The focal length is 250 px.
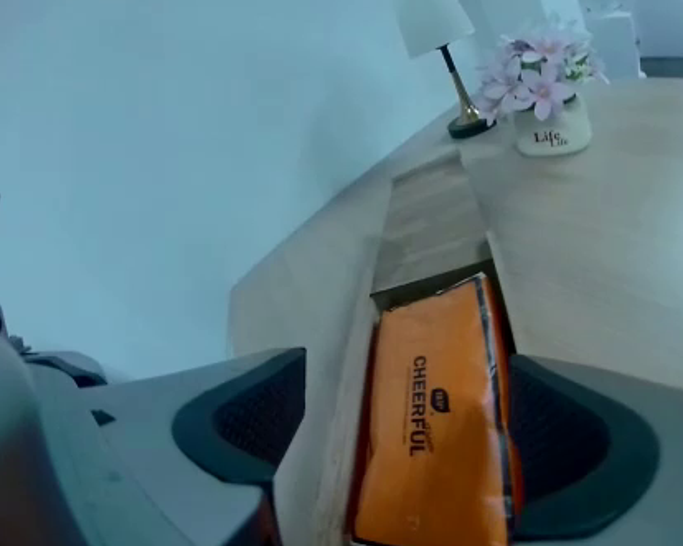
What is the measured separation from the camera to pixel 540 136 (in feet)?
0.820

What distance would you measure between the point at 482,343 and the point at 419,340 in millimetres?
40

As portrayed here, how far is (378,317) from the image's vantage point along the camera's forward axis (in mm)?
205

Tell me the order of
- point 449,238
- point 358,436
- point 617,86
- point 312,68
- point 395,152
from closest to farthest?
point 358,436
point 449,238
point 617,86
point 312,68
point 395,152

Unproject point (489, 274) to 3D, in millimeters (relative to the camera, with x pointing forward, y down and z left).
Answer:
(156, 4, -103)

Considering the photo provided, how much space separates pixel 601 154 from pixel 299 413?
43.8cm

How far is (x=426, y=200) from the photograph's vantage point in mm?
259

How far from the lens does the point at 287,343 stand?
14.96 inches

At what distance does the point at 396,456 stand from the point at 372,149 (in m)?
0.720

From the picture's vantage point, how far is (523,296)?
19.2 centimetres

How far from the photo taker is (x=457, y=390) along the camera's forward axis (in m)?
0.115

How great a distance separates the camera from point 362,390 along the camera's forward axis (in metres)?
0.163

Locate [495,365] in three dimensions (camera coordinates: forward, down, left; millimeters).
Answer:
(110, 51, -76)

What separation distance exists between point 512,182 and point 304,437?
1.392ft

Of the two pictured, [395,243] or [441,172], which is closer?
[395,243]

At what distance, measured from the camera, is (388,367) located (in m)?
0.153

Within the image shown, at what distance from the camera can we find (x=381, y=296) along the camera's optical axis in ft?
0.680

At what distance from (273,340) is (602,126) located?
0.657 m

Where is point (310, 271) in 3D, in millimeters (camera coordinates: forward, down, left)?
(481, -3, 57)

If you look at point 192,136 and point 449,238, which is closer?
point 449,238

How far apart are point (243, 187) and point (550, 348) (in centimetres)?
67.5

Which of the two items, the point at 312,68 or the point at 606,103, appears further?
the point at 312,68

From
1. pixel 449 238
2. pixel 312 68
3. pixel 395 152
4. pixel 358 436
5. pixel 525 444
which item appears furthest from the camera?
pixel 395 152
